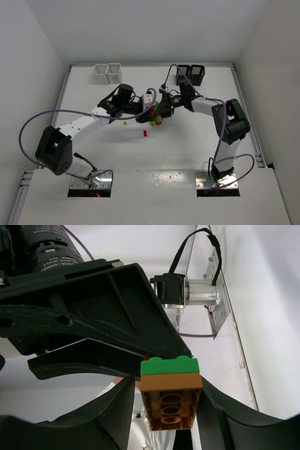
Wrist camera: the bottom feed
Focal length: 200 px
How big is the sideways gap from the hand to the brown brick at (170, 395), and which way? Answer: 4 mm right
